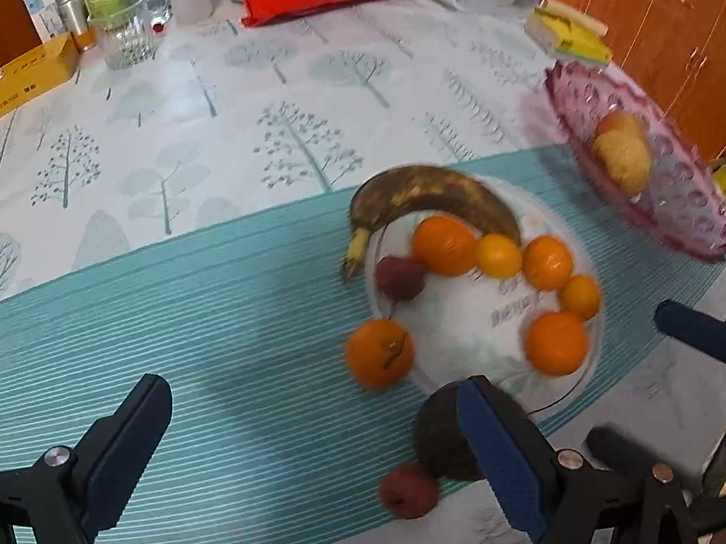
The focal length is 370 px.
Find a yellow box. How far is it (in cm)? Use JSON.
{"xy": [24, 78], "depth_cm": 36.2}
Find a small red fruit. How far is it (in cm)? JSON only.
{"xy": [401, 279], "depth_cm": 22.1}
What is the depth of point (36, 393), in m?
0.209
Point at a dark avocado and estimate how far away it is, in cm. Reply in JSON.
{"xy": [443, 443], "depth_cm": 15.9}
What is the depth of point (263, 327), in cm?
23.6
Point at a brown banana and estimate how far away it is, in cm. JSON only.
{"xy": [434, 194], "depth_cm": 25.7}
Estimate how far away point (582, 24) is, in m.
0.385
